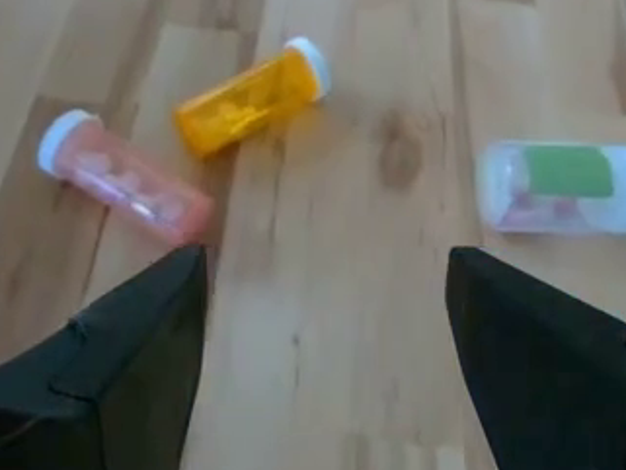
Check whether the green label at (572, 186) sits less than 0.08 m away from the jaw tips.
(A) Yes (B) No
(B) No
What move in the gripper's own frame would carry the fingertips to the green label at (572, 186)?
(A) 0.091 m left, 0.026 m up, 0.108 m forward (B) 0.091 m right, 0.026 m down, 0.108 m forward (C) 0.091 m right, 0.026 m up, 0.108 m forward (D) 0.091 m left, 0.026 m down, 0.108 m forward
(B) 0.091 m right, 0.026 m down, 0.108 m forward
